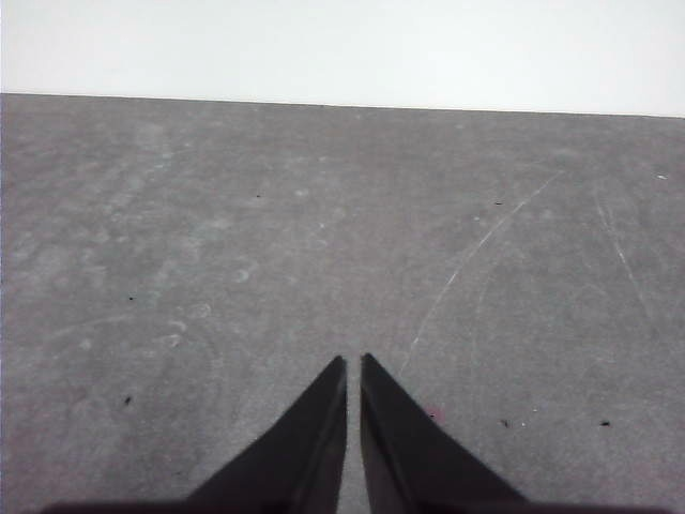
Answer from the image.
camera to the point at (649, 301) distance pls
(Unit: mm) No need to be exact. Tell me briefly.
Its depth is about 341 millimetres.

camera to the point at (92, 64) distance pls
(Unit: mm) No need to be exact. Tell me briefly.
Its depth is about 675 millimetres.

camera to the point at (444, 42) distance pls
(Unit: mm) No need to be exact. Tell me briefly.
Its depth is about 645 millimetres.

